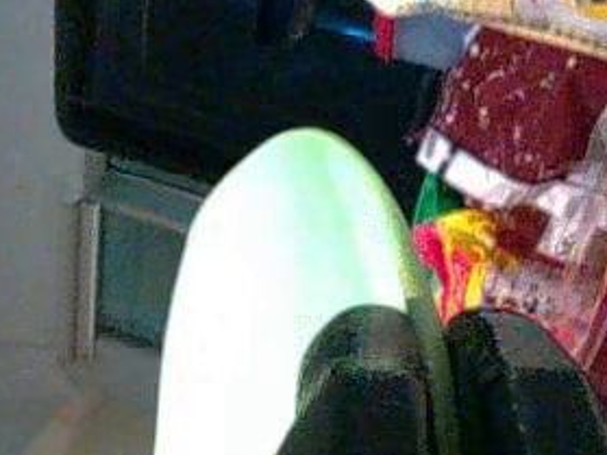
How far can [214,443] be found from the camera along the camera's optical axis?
0.21m

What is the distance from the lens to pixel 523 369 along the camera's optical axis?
7.5 cm

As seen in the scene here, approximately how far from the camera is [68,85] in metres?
0.67

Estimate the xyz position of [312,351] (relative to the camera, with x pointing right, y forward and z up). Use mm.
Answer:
(1, 86, -12)

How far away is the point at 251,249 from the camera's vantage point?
0.19 m

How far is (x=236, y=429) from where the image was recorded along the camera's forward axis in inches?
7.77

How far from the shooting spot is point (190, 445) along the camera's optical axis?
0.720 feet

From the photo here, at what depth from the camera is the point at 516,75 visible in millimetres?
392

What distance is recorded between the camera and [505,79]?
39.8 cm

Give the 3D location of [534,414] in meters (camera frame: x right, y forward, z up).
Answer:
(0.019, 0.069, -0.015)

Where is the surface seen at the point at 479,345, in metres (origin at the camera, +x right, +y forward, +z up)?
(0.017, 0.083, -0.011)

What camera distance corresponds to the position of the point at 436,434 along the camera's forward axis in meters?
0.08
